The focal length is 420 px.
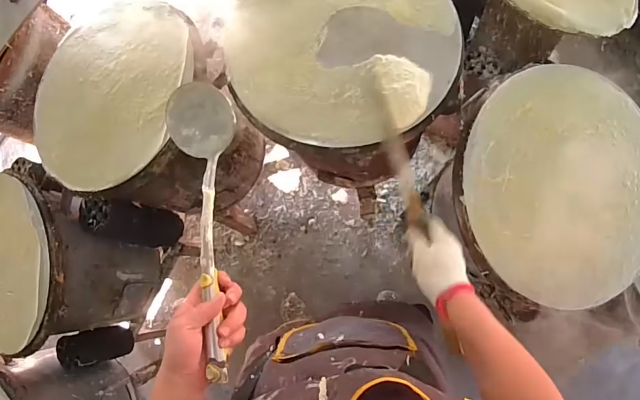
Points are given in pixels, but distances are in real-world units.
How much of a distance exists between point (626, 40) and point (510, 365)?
1772 mm

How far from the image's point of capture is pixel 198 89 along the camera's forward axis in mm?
500

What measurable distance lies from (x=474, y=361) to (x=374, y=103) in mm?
394

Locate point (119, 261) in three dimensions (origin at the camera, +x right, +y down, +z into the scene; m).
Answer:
(-0.498, 0.158, 0.947)

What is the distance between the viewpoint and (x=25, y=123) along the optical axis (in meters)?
0.865

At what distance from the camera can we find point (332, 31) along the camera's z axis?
2.132 feet

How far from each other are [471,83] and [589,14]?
380mm

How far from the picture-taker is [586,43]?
138.5cm

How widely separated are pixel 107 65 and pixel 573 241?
0.871 metres

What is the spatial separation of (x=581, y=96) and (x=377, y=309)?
0.526m

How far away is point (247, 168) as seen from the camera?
104.0 cm

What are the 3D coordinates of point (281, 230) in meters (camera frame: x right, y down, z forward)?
(-0.134, 0.106, 1.456)

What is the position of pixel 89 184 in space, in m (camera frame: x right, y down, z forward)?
(-0.417, -0.025, 0.673)

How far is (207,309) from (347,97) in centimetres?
38.0

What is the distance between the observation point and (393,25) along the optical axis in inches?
25.26

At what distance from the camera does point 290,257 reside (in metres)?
1.481

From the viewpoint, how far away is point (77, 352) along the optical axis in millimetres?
908

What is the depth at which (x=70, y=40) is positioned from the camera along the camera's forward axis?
2.423 ft
